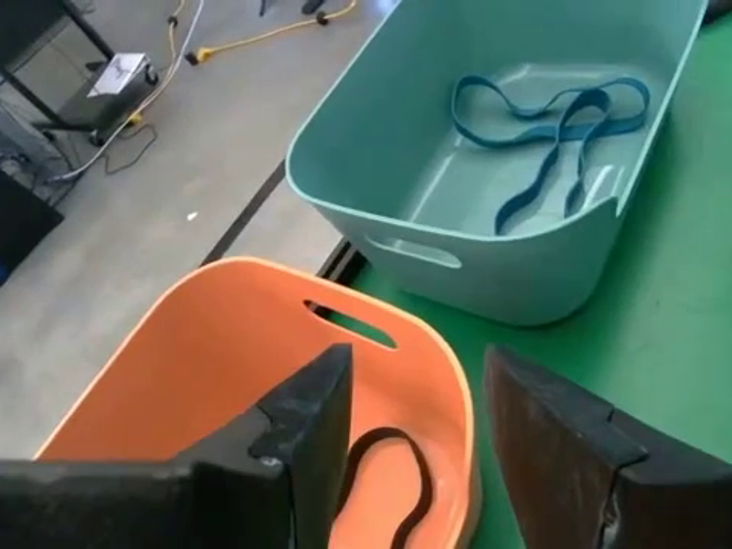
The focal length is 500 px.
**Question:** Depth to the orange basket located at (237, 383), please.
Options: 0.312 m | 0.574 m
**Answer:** 0.312 m

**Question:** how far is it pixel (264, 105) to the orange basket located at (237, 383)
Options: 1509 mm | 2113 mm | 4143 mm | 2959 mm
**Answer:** 2113 mm

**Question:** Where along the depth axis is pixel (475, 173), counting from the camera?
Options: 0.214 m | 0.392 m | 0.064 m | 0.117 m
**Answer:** 0.392 m

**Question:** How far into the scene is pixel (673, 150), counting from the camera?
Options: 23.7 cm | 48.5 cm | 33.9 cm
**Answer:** 33.9 cm

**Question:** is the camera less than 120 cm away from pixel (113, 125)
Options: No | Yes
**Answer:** No

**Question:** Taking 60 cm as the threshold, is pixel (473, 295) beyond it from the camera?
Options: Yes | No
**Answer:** No

